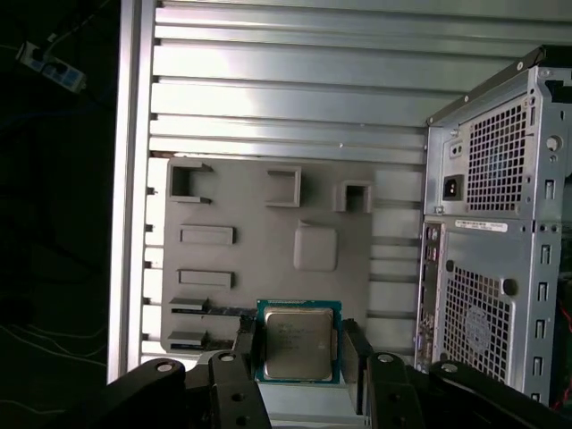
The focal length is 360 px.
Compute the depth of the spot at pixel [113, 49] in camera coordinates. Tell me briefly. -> Around 4.0 feet.
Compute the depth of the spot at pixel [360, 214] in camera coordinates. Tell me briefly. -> Around 1.2 feet.
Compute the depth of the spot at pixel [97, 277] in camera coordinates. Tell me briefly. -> Around 4.1 feet.
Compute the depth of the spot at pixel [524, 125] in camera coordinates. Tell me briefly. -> Around 0.8 feet.
